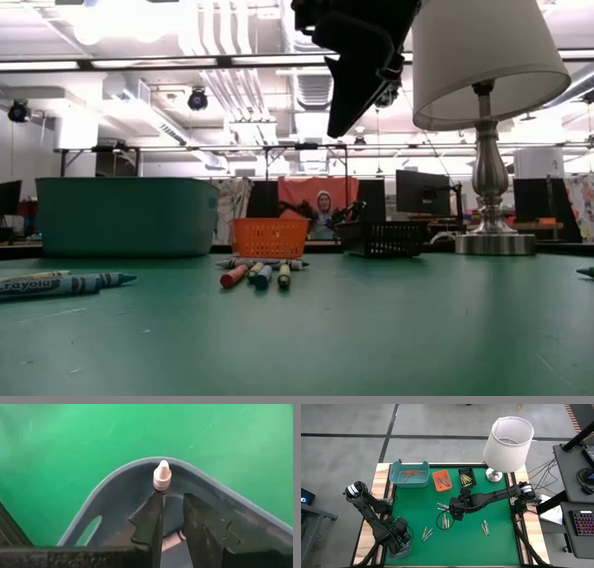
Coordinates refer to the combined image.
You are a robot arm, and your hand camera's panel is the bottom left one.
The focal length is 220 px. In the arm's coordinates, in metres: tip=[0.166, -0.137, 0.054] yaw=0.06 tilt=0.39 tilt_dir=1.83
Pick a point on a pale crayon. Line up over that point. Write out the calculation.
Pale crayon: at (162, 473)
Spot straight below the gripper: (173, 491)
Offset right in the image ~ -0.005 m
Offset up in the image ~ 0.014 m
Image right, in the arm's axes = (cos(yaw), sin(yaw)) = (cos(0.06), sin(0.06)) = (0.998, 0.060)
Image up, in the arm's axes = (-sin(yaw), cos(yaw)) = (-0.060, 0.998)
Move = offset right * image right + offset up * image up = -0.005 * (0.998, 0.060) + 0.014 * (-0.060, 0.998) = (-0.006, 0.014) m
Goal = tip + move = (0.166, -0.137) + (-0.006, 0.014) = (0.160, -0.123) m
Length of the move = sqrt((-0.006)**2 + 0.014**2) = 0.015 m
Lined up to begin with (within 0.02 m)? 0.015 < 0.02, so yes
